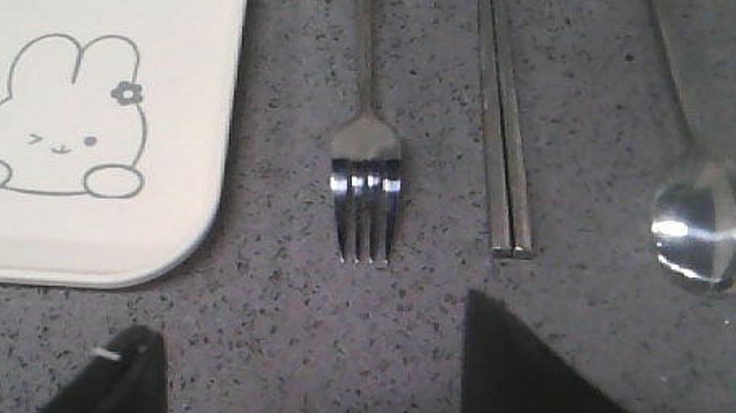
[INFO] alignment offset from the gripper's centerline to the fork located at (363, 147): 17 mm right, 21 mm down
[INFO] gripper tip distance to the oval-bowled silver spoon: 200 mm
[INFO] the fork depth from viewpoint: 275 mm
